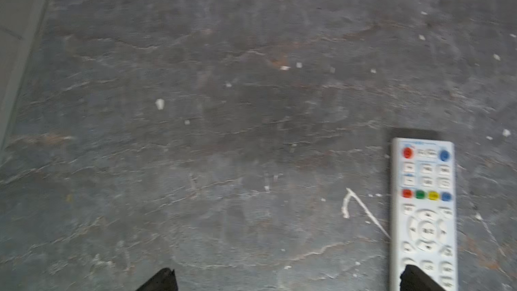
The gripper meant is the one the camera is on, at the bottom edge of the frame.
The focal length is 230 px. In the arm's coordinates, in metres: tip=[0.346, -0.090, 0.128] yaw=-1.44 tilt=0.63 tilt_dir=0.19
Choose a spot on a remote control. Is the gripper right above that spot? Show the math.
Remote control: pixel (423, 212)
Where the gripper would land: (291, 235)
Gap right in the picture ≈ 0.112 m
Gap up in the picture ≈ 0.020 m
Picture right, in the arm's axes = (cos(yaw), sin(yaw)) = (cos(-1.44), sin(-1.44)) = (0.130, -0.991)
Picture up, in the arm's axes = (-sin(yaw), cos(yaw)) = (0.991, 0.130)
Move = gap right · picture right + gap up · picture up = 0.112 · (0.130, -0.991) + 0.020 · (0.991, 0.130) = (0.034, -0.108) m
Target = tip + move = (0.346, -0.090) + (0.034, -0.108) = (0.380, -0.198) m
Distance to move = √(0.034² + (-0.108)²) = 0.113 m
Lined up (within 0.02 m)? 0.113 ≥ 0.02, so no
